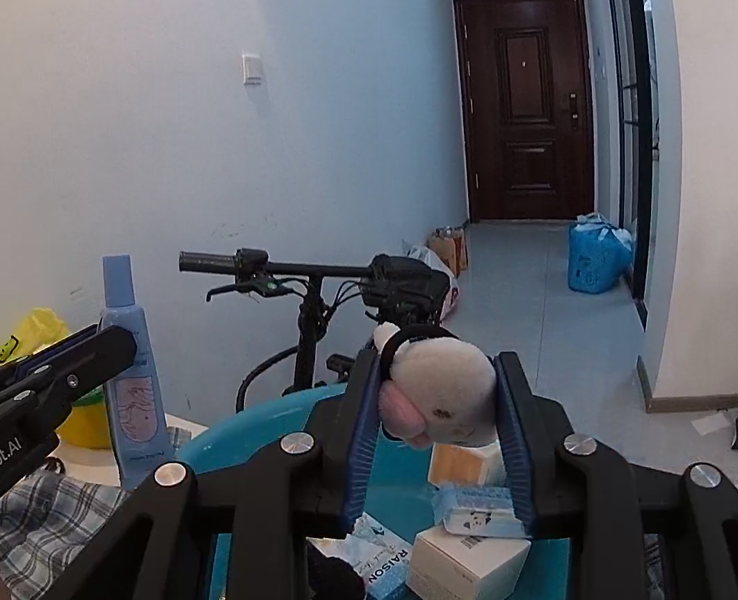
Which is further off, point (412,511) or point (378,103)? Tell me briefly.

Depth comparison of point (412,511) and point (378,103): the farther is point (378,103).

Calculate the distance from point (412,511) to point (191,219). Tell me briefly.

Straight-line distance, point (412,511) to point (191,219): 91.7 cm.

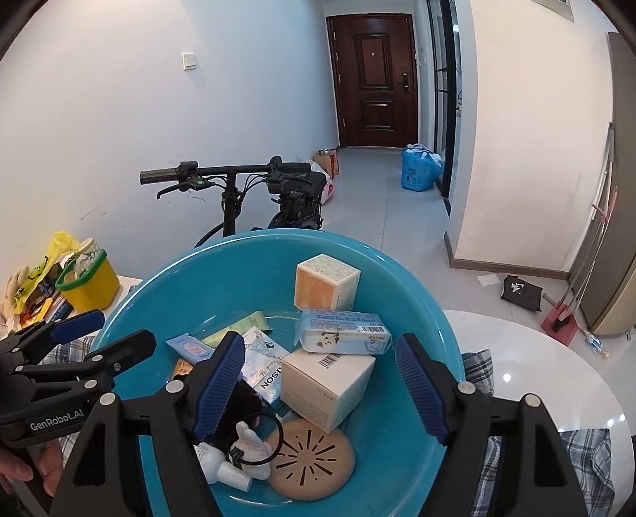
Which is further off, point (210,370) or point (461,135)? Tell me briefly.

Depth comparison of point (210,370) and point (461,135): the farther is point (461,135).

Calculate the distance from point (461,135) to point (210,370). Tell me briefly.

Straight-line distance, point (461,135) to point (210,370): 154.0 cm.

